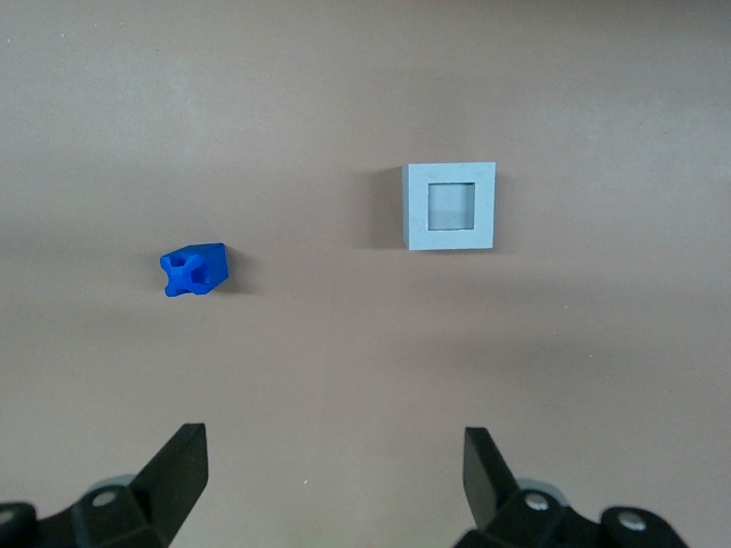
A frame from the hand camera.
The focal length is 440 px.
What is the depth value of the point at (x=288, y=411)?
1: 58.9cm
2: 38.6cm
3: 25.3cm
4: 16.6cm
1
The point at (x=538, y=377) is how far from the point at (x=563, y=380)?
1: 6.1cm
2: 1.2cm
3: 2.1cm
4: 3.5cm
4
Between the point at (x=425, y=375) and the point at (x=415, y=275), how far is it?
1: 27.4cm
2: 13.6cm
2
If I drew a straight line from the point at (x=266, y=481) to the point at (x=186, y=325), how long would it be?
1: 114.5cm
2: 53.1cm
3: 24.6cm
3
